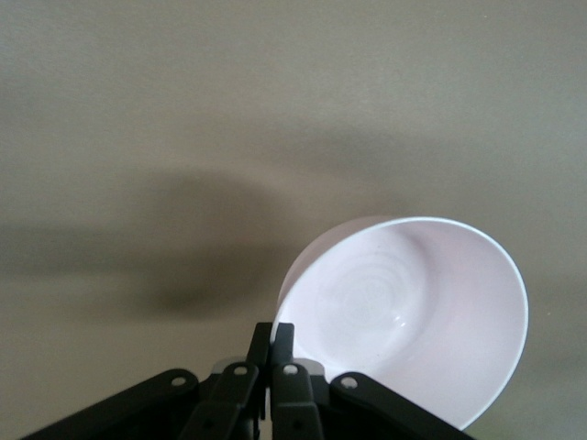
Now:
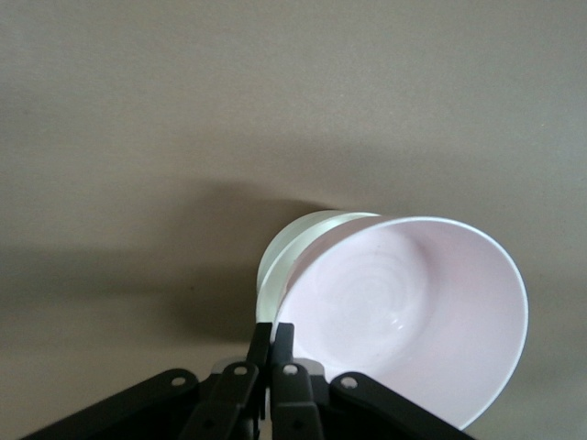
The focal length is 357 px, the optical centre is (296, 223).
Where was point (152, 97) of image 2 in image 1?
[271, 151]
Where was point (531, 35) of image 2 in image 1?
[563, 82]
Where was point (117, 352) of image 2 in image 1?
[232, 344]
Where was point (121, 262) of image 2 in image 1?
[240, 276]
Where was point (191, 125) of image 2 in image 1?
[297, 170]
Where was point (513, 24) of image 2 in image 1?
[547, 75]
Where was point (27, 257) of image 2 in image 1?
[176, 273]
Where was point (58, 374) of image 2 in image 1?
[189, 361]
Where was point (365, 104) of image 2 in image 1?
[427, 147]
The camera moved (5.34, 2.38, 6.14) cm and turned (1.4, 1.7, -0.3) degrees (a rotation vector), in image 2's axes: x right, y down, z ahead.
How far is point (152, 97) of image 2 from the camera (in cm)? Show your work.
In image 1: (271, 151)
Lens distortion: small
Corrected for the turn = (271, 151) rotated by (-1.4, -1.7, 0.3) degrees = (261, 160)
Disparity in x = 261 - 152 = 109 px
Pixels from centre = 261 - 296 = -35 px
Depth = (focal length * move right - pixels from centre * move ahead) / disparity = (357 * 5.34 - (-35) * 6.14) / 109 = (1906.38 - (-214.9)) / 109 = 2121.28 / 109 = 19.5 cm
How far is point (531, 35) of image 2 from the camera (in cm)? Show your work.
In image 1: (563, 82)
Lens distortion: small
Corrected for the turn = (563, 82) rotated by (-1.4, -1.7, 0.3) degrees = (545, 96)
Disparity in y = 96 - 35 = 61 px
Pixels from centre = 96 - 223 = -127 px
Depth = (focal length * move down - pixels from centre * move ahead) / disparity = (357 * 2.38 - (-127) * 6.14) / 61 = (849.66 - (-779.78)) / 61 = 1629.44 / 61 = 26.7 cm
